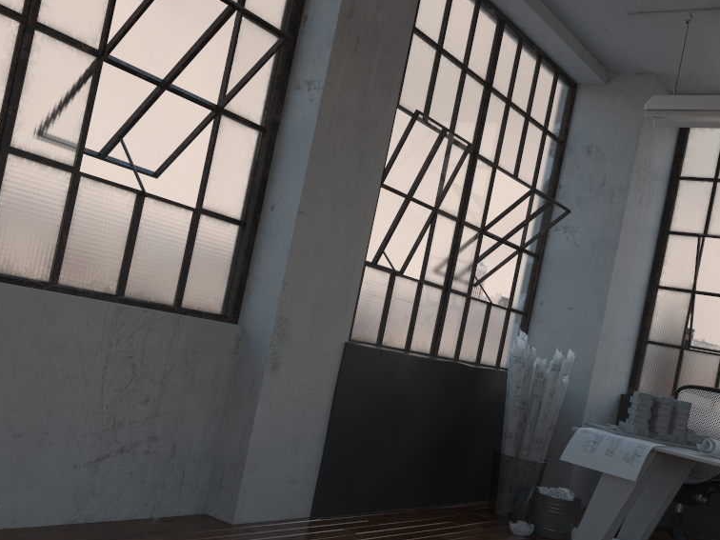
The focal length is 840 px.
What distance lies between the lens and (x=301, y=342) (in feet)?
13.1

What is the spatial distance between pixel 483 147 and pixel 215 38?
2.56 metres

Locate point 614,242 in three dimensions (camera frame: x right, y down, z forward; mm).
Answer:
(1862, -202, 6126)

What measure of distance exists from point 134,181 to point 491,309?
40.3 feet

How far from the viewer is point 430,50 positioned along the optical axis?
16.4ft

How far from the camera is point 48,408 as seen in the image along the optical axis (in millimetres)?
3189

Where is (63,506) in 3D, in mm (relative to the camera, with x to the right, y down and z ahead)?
(-1155, 920, 3285)

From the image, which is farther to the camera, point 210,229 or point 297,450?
point 297,450

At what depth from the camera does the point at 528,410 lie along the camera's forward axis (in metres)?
5.39

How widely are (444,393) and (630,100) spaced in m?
2.76

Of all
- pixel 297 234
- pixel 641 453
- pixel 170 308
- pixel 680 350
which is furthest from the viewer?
pixel 680 350

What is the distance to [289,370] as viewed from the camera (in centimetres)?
396

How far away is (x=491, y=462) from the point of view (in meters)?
5.66

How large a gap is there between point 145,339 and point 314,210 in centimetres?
99

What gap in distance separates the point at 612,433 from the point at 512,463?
0.88 meters

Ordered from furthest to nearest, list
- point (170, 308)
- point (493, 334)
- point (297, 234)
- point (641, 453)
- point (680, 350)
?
point (680, 350)
point (493, 334)
point (641, 453)
point (297, 234)
point (170, 308)

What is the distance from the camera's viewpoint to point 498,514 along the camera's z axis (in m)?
5.20

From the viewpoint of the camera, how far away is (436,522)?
15.4ft

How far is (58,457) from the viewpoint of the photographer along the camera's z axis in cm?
325

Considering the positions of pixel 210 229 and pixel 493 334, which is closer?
pixel 210 229

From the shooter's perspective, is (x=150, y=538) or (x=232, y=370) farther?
(x=232, y=370)

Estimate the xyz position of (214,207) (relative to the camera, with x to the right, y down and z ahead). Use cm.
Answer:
(-65, -28, 383)

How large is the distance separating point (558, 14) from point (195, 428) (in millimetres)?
3617
